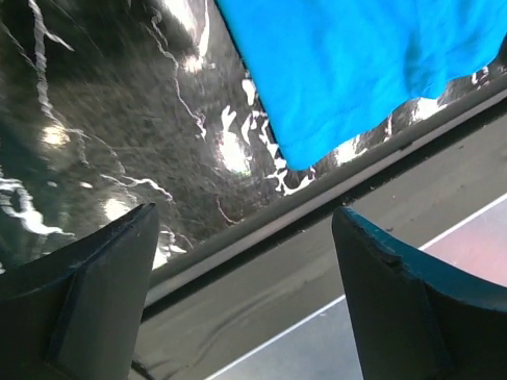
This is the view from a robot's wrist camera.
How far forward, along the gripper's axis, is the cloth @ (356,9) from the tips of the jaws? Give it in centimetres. 10.1
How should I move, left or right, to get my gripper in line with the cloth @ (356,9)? right
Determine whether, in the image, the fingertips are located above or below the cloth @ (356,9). below
